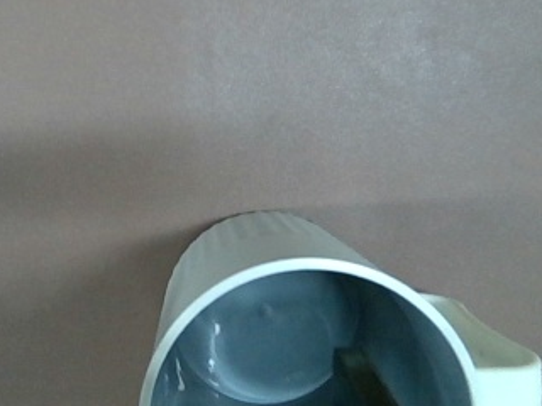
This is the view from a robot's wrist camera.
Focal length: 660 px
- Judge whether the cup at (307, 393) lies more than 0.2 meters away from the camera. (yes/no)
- Yes.
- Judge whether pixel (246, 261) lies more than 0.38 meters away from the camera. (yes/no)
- No.
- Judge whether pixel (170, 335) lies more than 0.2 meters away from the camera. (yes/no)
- No.
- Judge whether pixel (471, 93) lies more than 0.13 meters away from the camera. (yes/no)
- Yes.
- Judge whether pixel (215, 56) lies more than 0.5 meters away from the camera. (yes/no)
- No.
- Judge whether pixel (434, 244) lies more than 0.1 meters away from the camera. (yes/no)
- Yes.
